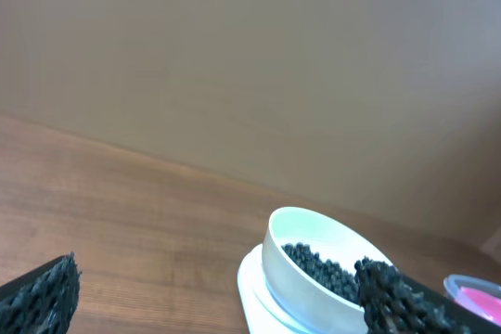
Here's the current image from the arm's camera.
Q1. Please estimate the fingertips' distance from the bowl at x=332, y=315. Measure in cm. Answer in JSON.
A1. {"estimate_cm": 22.7}

